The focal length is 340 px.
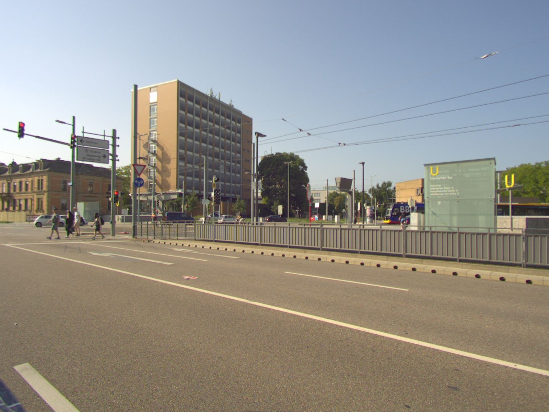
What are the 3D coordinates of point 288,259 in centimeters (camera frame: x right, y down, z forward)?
(49, 181, 1195)

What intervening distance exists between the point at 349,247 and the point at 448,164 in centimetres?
1155

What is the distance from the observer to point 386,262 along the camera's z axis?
34.0ft

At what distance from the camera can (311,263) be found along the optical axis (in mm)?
10991

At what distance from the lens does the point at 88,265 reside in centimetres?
901

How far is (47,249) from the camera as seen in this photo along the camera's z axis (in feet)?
43.2

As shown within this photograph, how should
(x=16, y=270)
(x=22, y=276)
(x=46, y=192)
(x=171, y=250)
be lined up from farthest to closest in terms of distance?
(x=46, y=192), (x=171, y=250), (x=16, y=270), (x=22, y=276)

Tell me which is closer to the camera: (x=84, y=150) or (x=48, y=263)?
(x=48, y=263)

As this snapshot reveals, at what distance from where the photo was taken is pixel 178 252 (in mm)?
13368

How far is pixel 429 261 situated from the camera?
391 inches

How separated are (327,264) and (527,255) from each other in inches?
197

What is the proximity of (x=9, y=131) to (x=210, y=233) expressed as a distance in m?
12.7

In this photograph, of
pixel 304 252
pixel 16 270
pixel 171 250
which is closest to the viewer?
pixel 16 270

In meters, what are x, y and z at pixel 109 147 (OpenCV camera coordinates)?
(-10.80, -3.71, 21.89)

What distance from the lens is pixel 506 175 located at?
89.7ft

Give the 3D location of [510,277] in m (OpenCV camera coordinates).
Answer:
(5.53, 1.62, 8.33)

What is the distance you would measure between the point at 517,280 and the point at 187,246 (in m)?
12.3

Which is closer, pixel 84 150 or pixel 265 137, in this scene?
pixel 265 137

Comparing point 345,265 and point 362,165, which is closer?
point 345,265

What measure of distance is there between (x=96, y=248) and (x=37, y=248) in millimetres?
2251

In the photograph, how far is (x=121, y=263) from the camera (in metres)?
9.59

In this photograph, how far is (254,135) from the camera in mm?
14343

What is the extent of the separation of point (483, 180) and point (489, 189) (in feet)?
1.83
